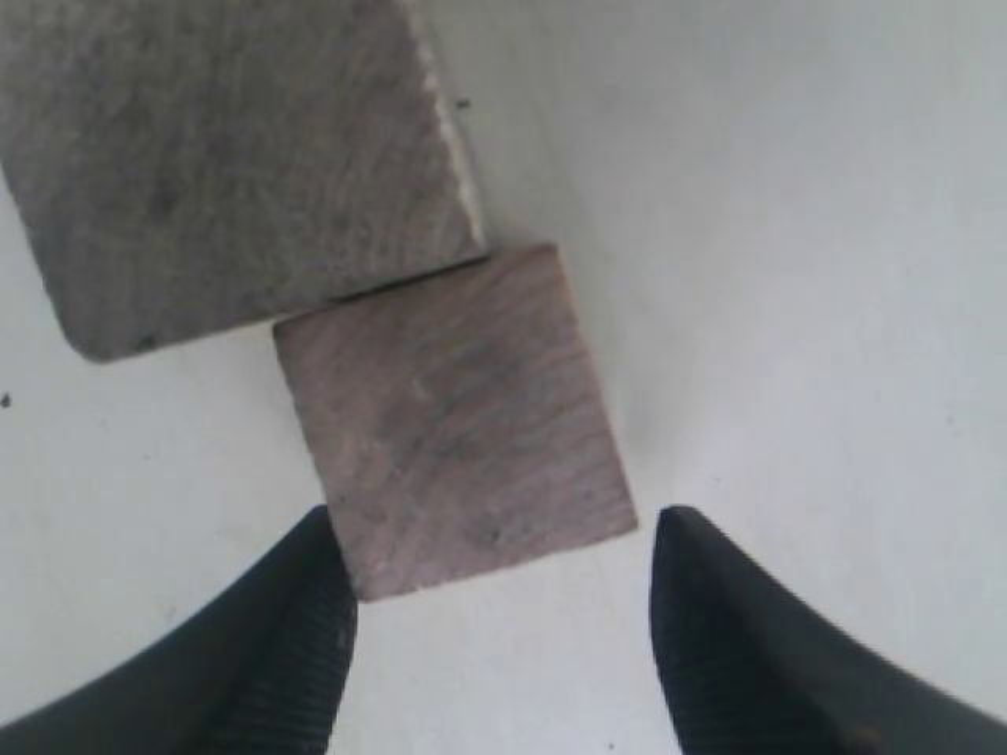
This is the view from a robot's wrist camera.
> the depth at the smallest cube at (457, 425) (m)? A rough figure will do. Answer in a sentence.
Along the camera's viewing axis, the smallest cube at (457, 425) is 0.10 m out.
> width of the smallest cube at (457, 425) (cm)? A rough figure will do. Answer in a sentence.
In reality, the smallest cube at (457, 425) is 4 cm wide.
